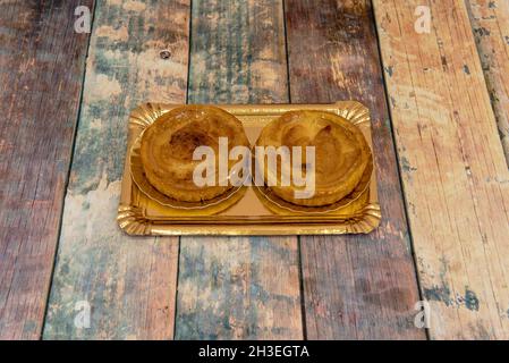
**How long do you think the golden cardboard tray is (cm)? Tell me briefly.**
Somewhere around 21.8 centimetres.

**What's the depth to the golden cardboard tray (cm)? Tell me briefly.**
It's about 79.0 centimetres away.

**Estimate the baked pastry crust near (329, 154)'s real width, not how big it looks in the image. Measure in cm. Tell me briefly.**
Best guess: 9.5 centimetres.

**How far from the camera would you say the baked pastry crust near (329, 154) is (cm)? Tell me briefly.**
It's 78.6 centimetres away.

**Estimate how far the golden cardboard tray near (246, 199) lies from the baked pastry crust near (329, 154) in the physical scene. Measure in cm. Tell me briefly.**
8.1 centimetres

